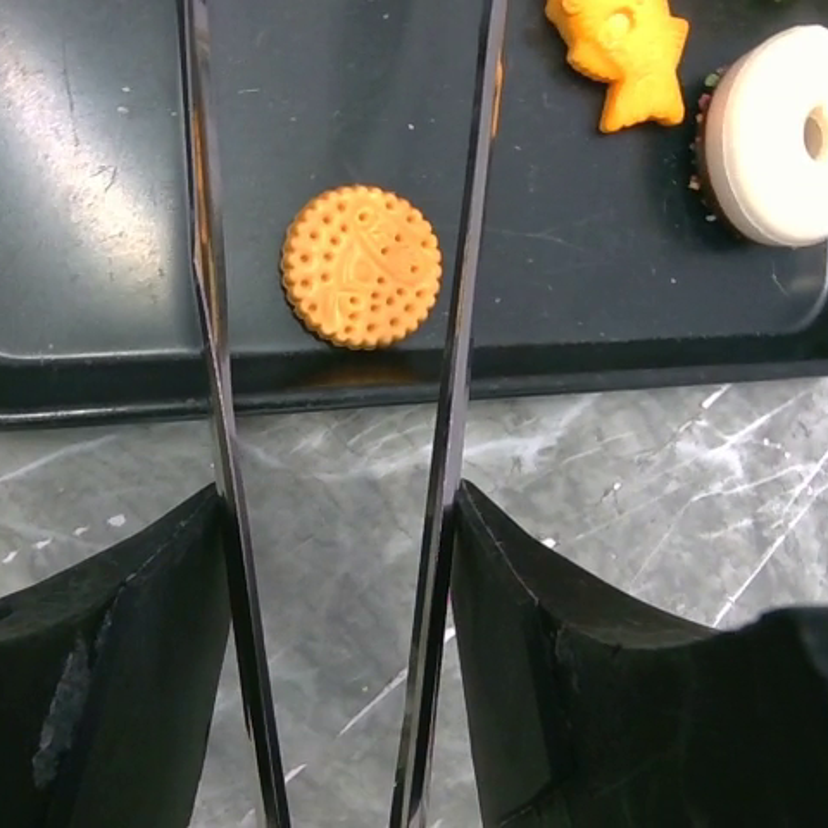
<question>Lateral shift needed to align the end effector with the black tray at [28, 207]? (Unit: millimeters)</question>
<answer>85 millimeters to the left.</answer>
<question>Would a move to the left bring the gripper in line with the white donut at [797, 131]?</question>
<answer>No.</answer>
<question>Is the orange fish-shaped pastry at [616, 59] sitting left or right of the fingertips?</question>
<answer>Right.</answer>
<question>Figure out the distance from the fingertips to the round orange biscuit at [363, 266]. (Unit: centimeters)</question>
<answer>7.6 centimeters.</answer>
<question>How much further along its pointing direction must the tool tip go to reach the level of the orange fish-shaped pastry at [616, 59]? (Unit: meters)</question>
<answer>0.143 meters.</answer>
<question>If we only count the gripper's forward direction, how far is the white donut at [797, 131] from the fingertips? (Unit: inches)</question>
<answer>5.1 inches.</answer>
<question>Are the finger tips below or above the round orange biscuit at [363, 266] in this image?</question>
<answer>Below.</answer>
